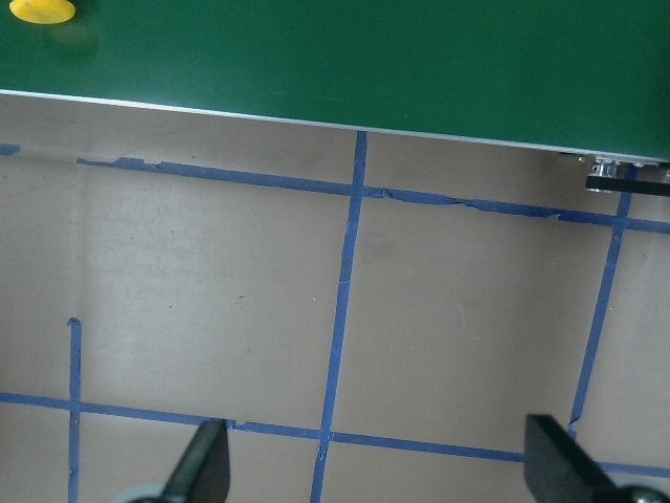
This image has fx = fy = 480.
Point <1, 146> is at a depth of 42.7 centimeters.
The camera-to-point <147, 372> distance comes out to 46.2 centimeters.
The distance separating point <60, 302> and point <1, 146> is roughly 14.8 centimeters.
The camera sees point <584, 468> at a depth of 11.3 centimeters.
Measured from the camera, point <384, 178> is 42.6 centimeters away.
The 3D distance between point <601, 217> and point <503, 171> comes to 9.8 centimeters.
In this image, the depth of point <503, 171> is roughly 42.2 centimeters.
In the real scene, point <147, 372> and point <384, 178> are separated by 29.0 centimeters, point to point.
